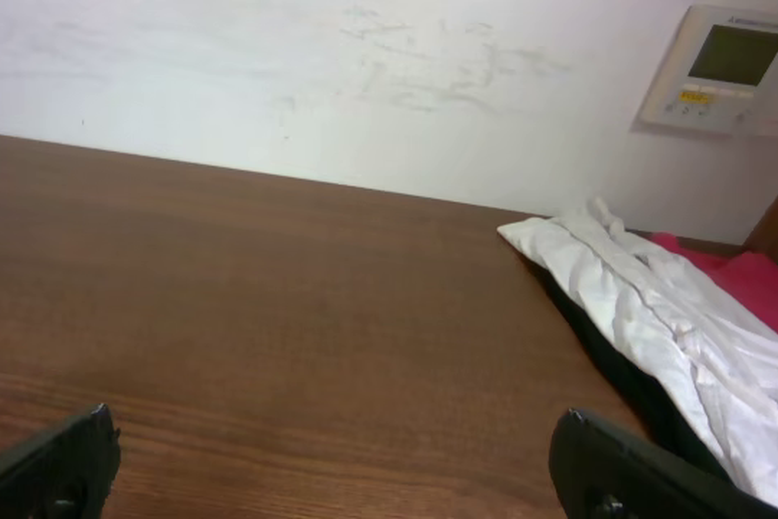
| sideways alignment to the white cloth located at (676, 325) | Right: 0.27 meters. |
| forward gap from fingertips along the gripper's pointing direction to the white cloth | 0.25 meters. |
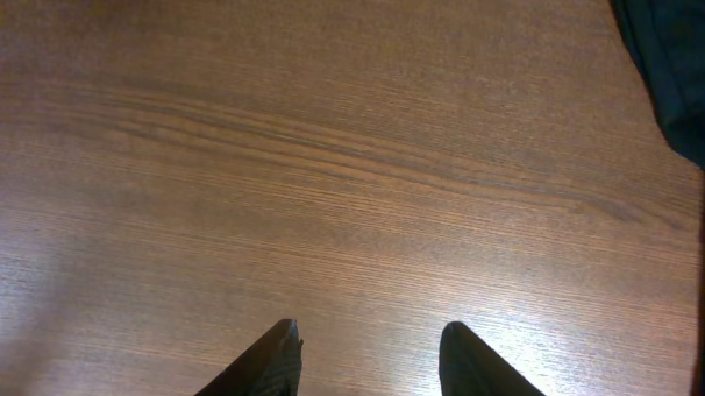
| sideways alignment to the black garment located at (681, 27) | Right: 0.25 meters. |
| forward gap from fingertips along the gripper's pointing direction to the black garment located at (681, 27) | 0.26 meters. |
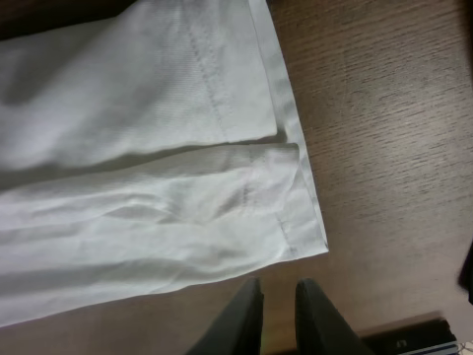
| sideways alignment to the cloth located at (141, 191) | Left: 0.08 meters. |
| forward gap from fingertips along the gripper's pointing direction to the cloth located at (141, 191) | 0.10 meters. |
